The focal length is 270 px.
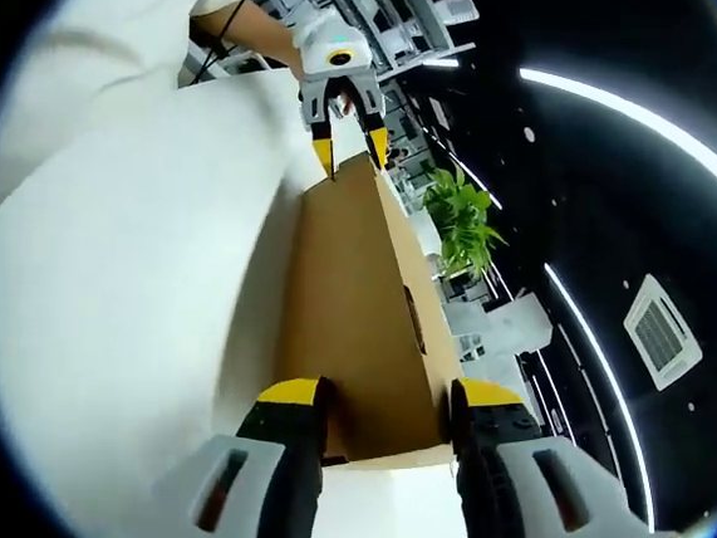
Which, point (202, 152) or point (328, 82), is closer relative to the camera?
point (202, 152)

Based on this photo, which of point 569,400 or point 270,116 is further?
point 569,400

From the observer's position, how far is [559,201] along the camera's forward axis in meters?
2.598

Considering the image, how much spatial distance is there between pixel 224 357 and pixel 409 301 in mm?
106

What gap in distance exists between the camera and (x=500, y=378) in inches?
38.38

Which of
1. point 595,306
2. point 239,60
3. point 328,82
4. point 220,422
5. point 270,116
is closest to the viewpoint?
point 220,422

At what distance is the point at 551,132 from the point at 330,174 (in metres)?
3.188

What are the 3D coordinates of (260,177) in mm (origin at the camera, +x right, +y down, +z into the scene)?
(-95, -86, 231)

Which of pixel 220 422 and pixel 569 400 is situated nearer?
pixel 220 422

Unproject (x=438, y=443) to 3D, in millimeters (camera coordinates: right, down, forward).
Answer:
(29, 66, 81)

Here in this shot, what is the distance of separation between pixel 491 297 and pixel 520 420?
550.4cm

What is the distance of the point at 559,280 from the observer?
330.3 centimetres

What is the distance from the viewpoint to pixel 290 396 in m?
0.088

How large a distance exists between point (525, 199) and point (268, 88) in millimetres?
4379

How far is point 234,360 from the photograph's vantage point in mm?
128

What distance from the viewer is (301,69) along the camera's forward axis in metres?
0.265

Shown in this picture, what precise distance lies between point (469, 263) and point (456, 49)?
6.725ft

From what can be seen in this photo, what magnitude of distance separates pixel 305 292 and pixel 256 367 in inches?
2.61

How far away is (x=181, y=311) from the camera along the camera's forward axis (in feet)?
0.360

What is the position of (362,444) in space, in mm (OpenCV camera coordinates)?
(0, 75, 96)

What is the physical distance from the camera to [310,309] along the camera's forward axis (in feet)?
0.565

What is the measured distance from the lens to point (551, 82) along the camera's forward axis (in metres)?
1.445

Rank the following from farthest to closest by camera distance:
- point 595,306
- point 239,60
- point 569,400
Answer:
point 569,400
point 595,306
point 239,60
